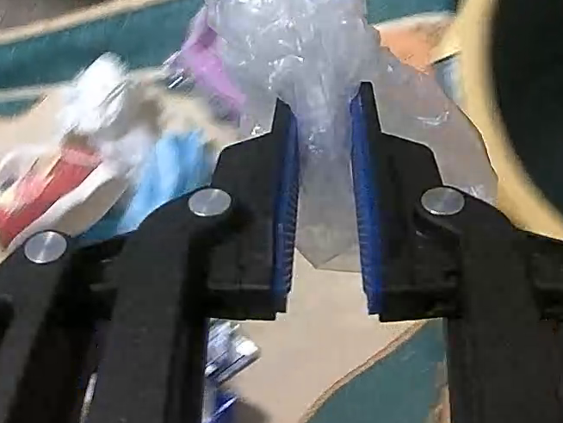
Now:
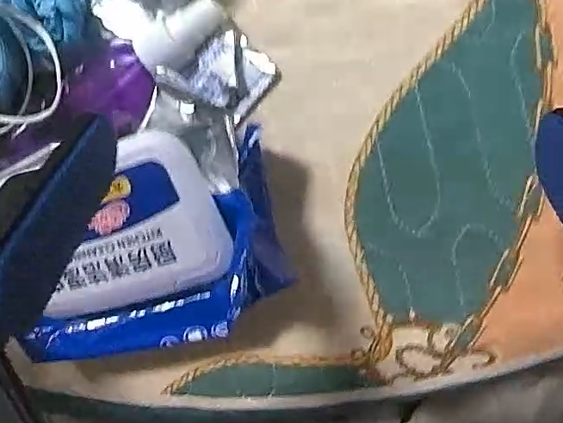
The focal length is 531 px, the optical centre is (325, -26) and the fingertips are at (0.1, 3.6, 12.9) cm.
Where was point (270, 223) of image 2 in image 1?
out of view
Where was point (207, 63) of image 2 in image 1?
[205, 344]
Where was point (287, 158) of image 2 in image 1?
[254, 407]
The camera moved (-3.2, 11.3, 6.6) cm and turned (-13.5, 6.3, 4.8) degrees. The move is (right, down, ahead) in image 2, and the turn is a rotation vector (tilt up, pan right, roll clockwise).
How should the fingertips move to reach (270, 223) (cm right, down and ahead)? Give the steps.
Match in image 1: out of view, so can't triangulate
Depth by eye ≈ 17.6 cm
Right of the camera ≈ -2.0 cm
Down from the camera ≈ 9.0 cm
Offset = (right, down, depth) - fingertips = (-2.0, 9.0, 17.6) - (0.1, 3.6, 12.9) = (-2.1, 5.4, 4.7) cm
Between the fingers? no
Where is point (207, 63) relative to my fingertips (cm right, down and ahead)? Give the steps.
Match in image 1: (205, 344)
Lens distortion: too large to triangulate
Depth by eye ≈ 20.8 cm
Right of the camera = (x - centre x) * depth / focal length = (207 - 325) * 20.8 / 531 = -4.6 cm
Down from the camera = (y - centre y) * depth / focal length = (63 - (-26)) * 20.8 / 531 = 3.5 cm
Offset = (right, down, depth) - fingertips = (-4.6, 3.5, 20.8) - (0.1, 3.6, 12.9) = (-4.7, -0.1, 7.9) cm
Between the fingers? no
